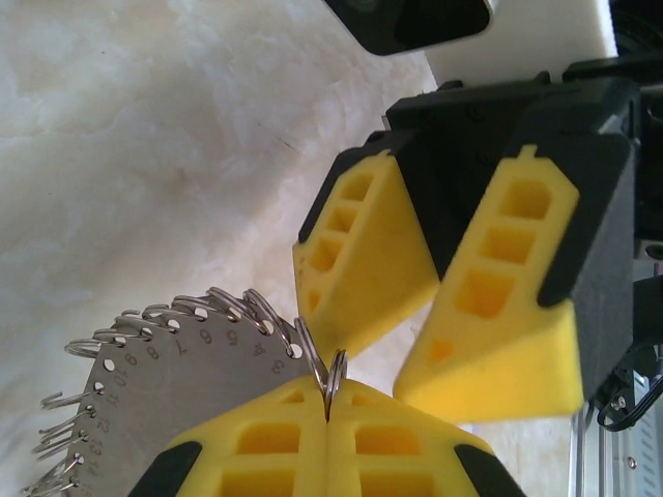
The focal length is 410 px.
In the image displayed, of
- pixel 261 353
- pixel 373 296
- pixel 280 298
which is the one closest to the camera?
pixel 261 353

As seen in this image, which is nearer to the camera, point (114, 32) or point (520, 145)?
point (520, 145)

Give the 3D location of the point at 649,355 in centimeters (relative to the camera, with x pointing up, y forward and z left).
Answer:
(-10.6, 41.0, -33.1)

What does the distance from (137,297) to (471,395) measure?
0.557ft

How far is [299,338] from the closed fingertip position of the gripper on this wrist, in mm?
16

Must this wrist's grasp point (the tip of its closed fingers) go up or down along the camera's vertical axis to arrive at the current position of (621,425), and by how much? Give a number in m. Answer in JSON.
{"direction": "down", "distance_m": 0.119}

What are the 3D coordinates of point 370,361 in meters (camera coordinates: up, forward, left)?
(-0.069, 0.257, -0.029)

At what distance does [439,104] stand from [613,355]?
8.2 centimetres

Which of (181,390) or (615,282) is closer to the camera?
(615,282)

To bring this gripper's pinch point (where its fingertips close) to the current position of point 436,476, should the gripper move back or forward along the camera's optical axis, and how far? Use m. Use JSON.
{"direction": "back", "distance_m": 0.036}

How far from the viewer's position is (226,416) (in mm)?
73

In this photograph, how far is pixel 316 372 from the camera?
0.091 m

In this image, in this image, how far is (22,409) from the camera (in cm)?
16.4

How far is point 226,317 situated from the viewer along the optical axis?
0.334 feet

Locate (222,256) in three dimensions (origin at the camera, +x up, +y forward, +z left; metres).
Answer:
(-0.002, 0.231, 0.058)

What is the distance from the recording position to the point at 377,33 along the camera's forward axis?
115 mm

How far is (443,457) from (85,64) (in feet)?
0.864

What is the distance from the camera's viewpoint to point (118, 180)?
0.215 m

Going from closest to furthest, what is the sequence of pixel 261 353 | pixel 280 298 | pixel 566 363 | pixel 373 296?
pixel 566 363, pixel 261 353, pixel 373 296, pixel 280 298

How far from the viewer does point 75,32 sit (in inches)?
9.06

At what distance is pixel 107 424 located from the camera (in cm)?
12.7

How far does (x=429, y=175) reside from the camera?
0.135m

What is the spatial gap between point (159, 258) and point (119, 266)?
0.019 m

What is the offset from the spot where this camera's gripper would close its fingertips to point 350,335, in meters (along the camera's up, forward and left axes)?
(0.010, 0.026, -0.007)

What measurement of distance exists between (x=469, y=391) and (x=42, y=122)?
0.232 meters

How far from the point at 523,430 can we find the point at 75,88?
37.5cm
